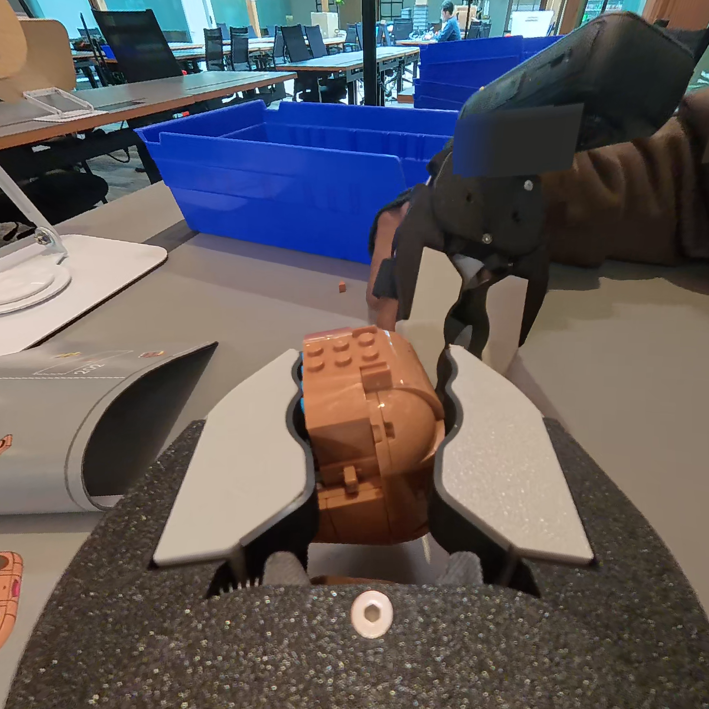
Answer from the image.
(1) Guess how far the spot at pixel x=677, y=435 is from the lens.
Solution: 8 in
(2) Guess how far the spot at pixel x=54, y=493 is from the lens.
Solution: 6 in
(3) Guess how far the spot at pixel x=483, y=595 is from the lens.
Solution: 2 in
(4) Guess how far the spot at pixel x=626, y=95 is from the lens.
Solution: 5 in
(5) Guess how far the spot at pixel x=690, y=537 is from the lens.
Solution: 6 in
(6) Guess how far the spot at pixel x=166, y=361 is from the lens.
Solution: 9 in
